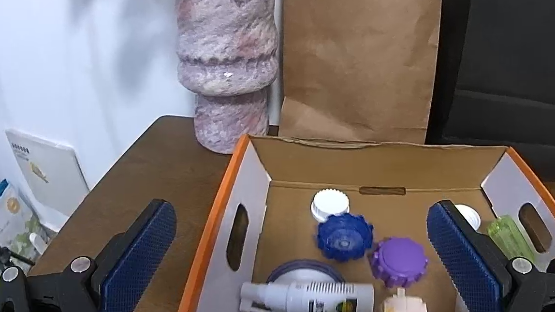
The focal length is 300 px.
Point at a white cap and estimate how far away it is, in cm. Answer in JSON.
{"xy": [330, 204], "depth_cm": 29.6}
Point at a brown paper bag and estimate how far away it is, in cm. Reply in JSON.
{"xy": [361, 49], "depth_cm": 35.5}
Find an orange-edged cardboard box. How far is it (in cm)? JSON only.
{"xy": [226, 209], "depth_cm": 22.2}
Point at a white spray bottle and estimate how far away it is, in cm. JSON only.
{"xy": [308, 299], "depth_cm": 17.9}
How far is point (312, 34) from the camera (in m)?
0.367
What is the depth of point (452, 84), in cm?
32.1
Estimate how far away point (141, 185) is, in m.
0.323
